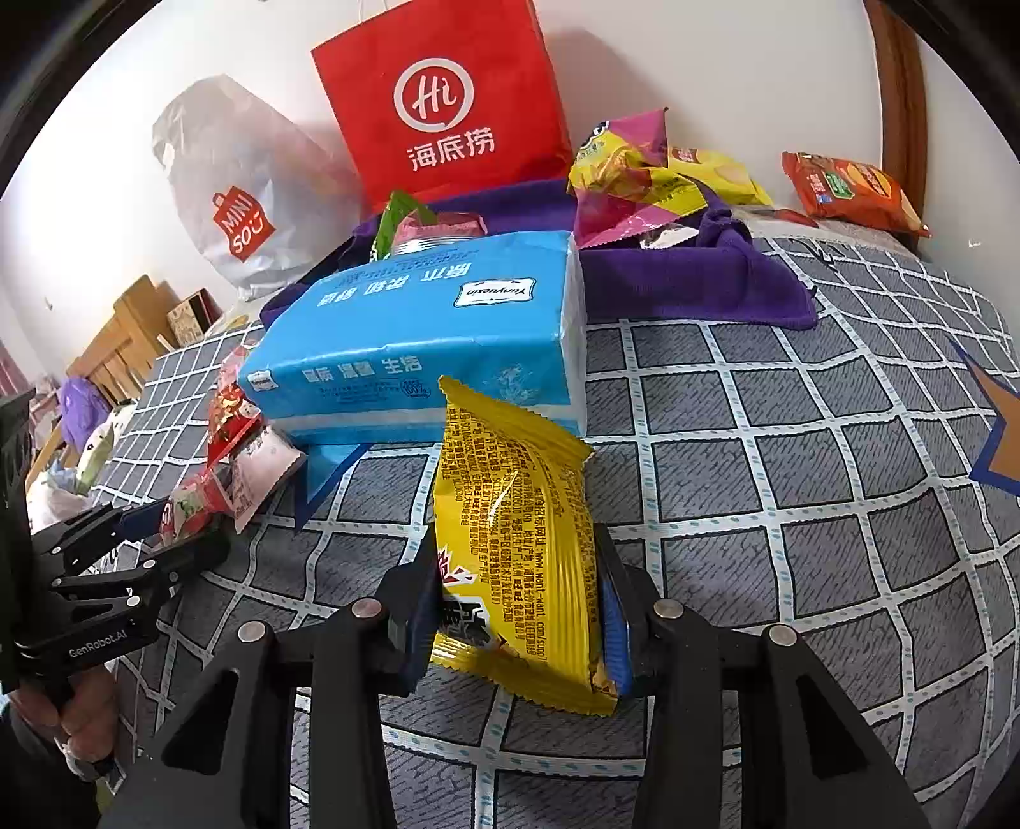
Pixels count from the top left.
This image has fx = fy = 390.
Q: If the camera panned right, would the white plastic bag at 260,197's distance from the centre of the view grow?
A: yes
Q: To push the purple cloth at 713,277 off the nearer of the photo's left and right edges, which side of it do I poke, left or right?
A: left
